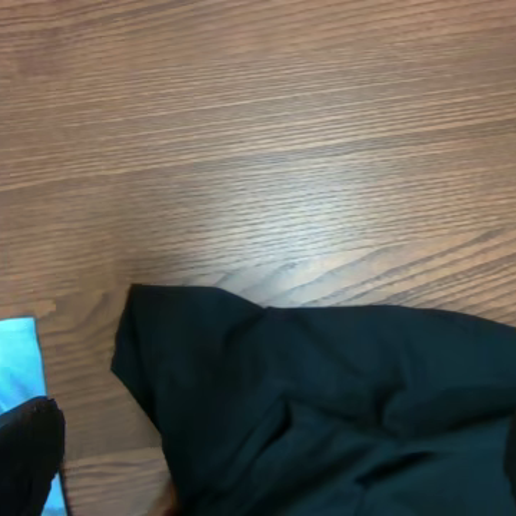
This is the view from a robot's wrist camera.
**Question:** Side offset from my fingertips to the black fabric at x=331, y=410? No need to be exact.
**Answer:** Close to 4 centimeters right.

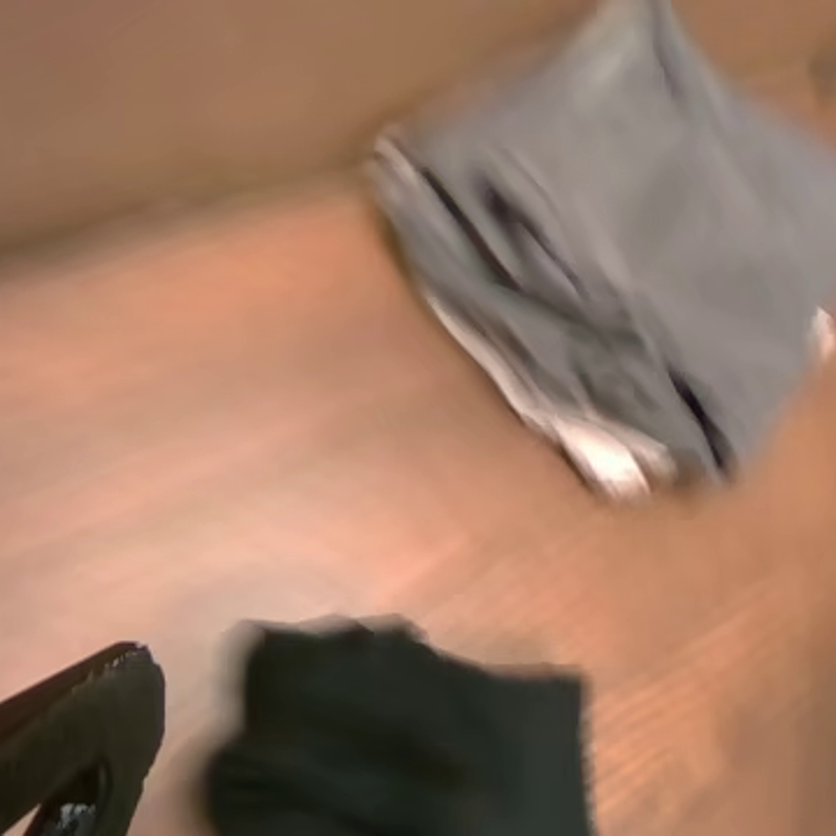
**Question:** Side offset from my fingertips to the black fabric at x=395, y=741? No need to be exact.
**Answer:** Close to 6 centimeters left.

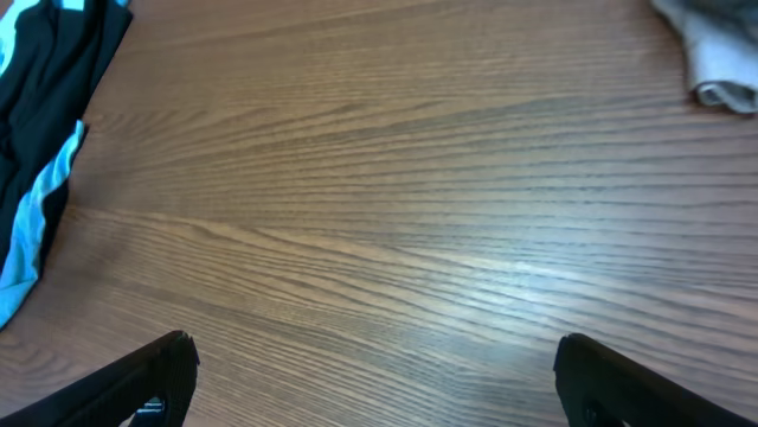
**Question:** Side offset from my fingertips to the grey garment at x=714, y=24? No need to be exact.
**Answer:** Close to 19 centimeters right.

